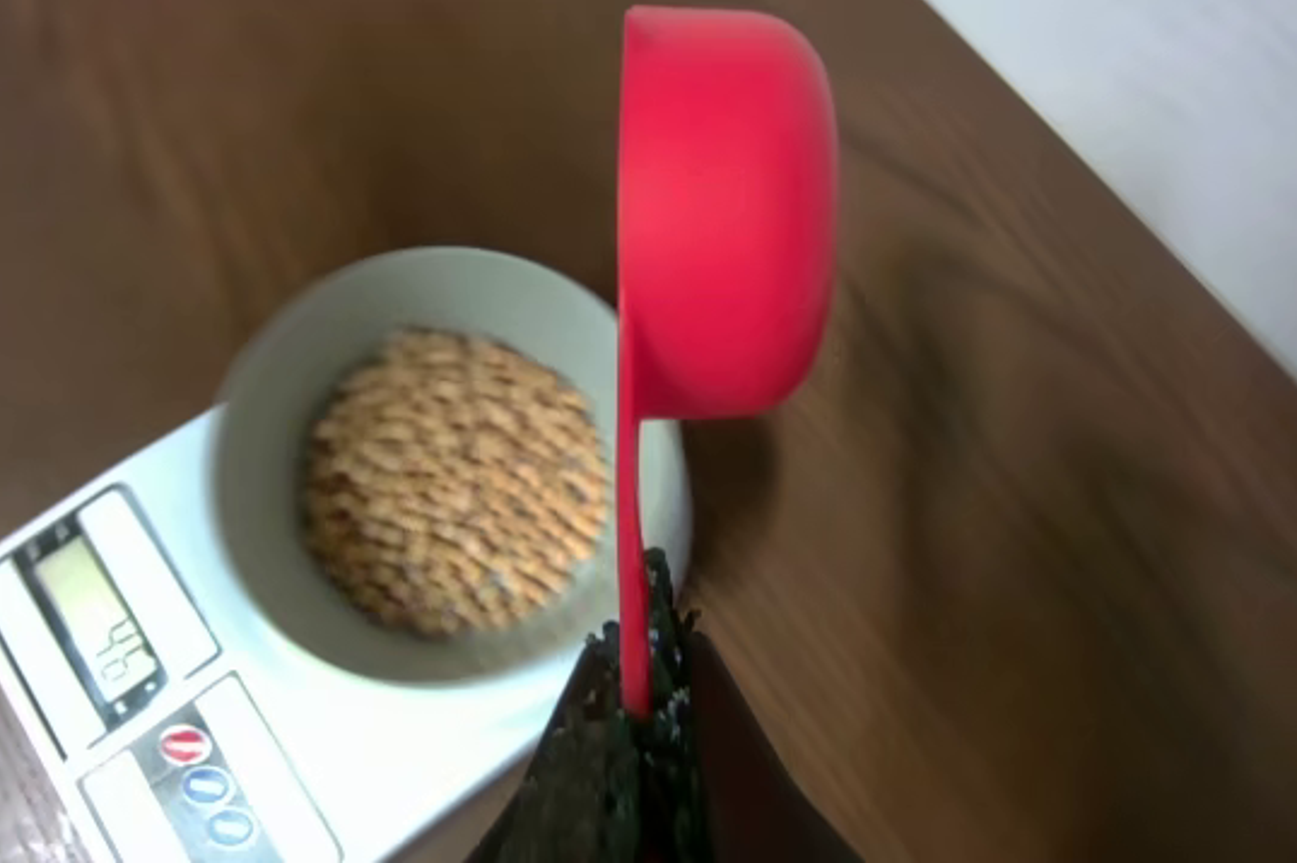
1. If I want a cropped picture showing the display near (100, 625) without the red scoop near (726, 131), should I cut from the left or right side?
right
2. If an object at the centre and the display near (100, 625) were listed from left to right, would the display near (100, 625) be listed after or before the centre object?
before
3. A caption banner slides in from one edge of the photo. From which edge, top or bottom, must it come to cover the red scoop near (726, 131) before the display near (100, 625)?
top
